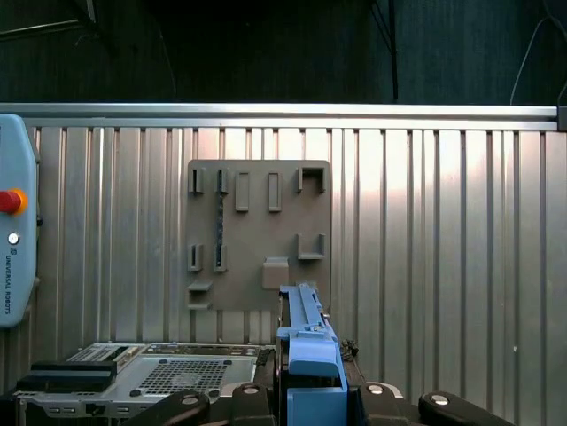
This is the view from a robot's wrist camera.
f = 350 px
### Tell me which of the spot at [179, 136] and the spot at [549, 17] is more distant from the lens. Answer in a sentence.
It would be the spot at [549, 17].

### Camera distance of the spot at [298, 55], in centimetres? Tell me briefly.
Close to 134.5 cm.

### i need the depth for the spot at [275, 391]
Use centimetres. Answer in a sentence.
The depth is 12.4 cm.

